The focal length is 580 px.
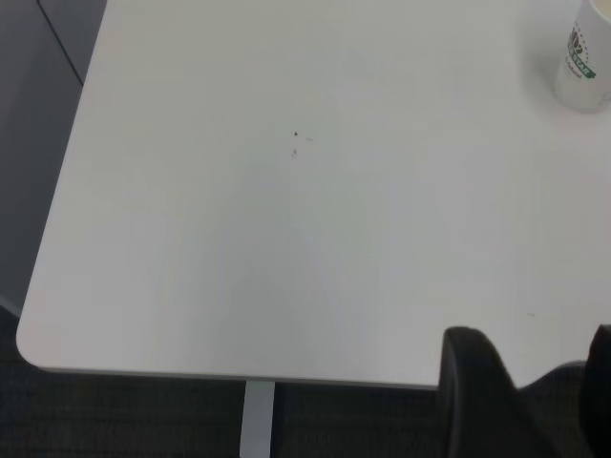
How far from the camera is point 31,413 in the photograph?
1.275 metres

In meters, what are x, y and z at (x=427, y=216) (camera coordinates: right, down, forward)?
(0.102, -0.018, 0.518)

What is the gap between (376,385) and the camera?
0.462 m

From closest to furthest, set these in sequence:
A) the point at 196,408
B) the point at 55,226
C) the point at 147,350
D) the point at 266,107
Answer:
the point at 147,350, the point at 55,226, the point at 266,107, the point at 196,408

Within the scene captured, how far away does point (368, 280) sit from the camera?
49.1 centimetres

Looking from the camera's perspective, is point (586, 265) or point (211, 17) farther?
point (211, 17)

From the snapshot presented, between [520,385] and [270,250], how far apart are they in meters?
0.227

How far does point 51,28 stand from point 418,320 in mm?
856

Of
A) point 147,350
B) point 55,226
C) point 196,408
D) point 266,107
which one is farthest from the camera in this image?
point 196,408

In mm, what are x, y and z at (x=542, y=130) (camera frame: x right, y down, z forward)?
(218, -100, 556)

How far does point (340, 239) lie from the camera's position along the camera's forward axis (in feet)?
1.669

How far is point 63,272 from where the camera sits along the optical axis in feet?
1.646

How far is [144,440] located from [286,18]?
96.5 cm

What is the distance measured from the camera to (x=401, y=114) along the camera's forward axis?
56.8 cm

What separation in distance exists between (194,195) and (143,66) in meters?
0.166

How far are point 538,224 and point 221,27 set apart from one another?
1.240 ft

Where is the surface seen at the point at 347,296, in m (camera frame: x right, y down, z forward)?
(0.030, 0.050, 0.485)

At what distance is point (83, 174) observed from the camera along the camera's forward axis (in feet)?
1.787

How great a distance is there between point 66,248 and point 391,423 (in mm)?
911

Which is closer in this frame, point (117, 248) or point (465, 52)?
point (117, 248)

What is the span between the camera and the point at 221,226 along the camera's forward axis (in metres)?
0.517

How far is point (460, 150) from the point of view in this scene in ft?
1.797
